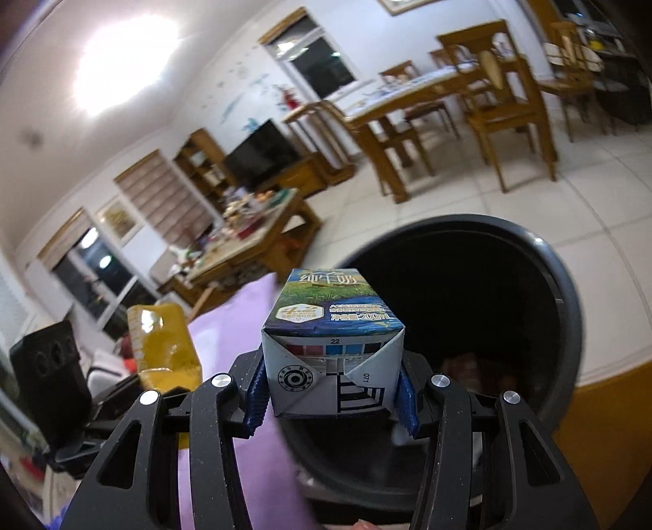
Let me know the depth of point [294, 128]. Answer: 2.84 m
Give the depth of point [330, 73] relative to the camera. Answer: 2.49 m
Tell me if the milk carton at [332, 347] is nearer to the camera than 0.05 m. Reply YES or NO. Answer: NO
